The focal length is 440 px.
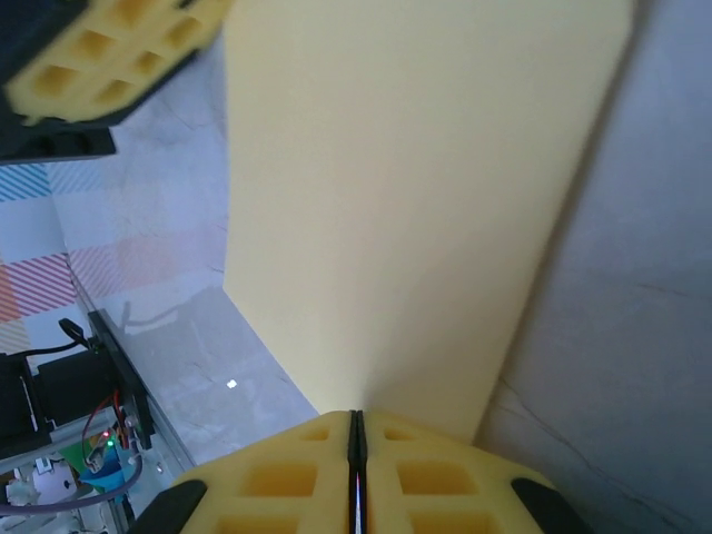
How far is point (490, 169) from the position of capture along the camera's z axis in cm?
6.2

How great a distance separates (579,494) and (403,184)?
55 millimetres

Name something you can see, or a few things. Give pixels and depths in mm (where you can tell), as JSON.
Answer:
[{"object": "sheet", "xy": [412, 200], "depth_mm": 75}, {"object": "circuit board", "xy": [76, 455]}]

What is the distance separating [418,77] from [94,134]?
0.395ft

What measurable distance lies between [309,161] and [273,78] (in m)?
0.023

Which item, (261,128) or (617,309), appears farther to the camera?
(261,128)

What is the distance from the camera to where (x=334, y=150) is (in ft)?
0.286

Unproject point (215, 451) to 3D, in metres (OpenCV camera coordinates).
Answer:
(-0.072, 0.097, 0.231)

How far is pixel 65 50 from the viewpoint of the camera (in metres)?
0.083

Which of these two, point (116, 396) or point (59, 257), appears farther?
point (59, 257)

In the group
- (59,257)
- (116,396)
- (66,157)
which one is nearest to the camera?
(66,157)

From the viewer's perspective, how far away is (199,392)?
8.88 inches

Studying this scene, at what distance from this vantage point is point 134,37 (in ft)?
0.303

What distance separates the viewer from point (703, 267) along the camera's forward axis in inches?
1.80

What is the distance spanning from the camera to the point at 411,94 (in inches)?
2.75

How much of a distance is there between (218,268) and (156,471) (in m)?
0.329

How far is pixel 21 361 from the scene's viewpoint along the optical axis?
399mm

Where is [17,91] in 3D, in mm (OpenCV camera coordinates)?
(-66, -35, 86)
